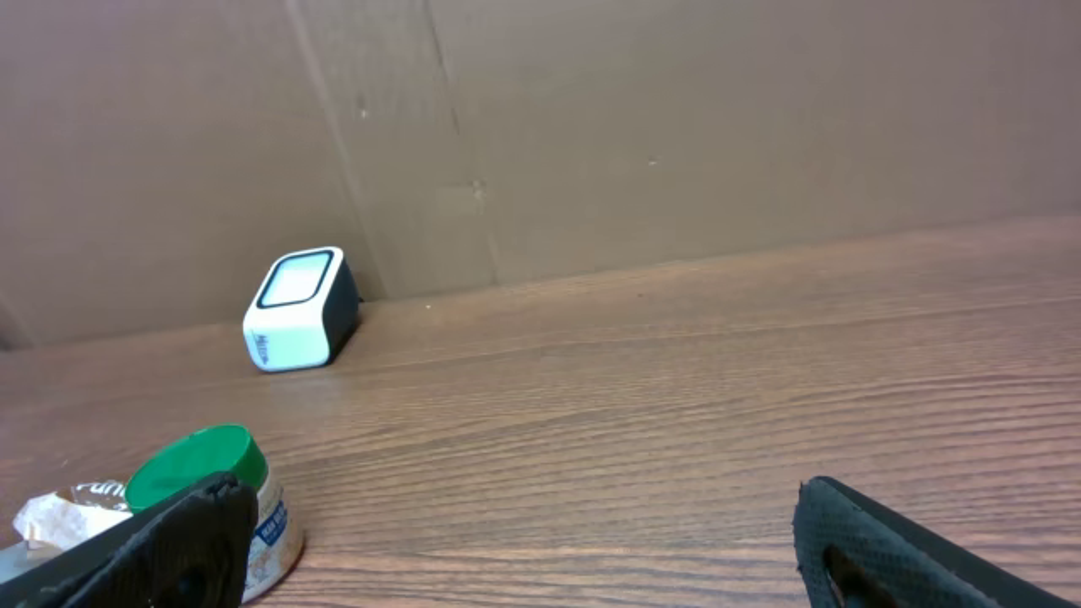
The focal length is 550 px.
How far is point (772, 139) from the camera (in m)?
0.543
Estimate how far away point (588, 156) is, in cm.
57.6
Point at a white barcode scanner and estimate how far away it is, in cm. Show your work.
Location: (301, 318)
Endpoints: (243, 319), (358, 300)
Size in the image = √((358 − 243)² + (319 − 300)²) = 117 px
Real size ≈ 11.8 cm
Depth = focal length × real size ÷ size in the image = 550 × 11.8 ÷ 117 = 55.5 cm
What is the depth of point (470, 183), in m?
0.608
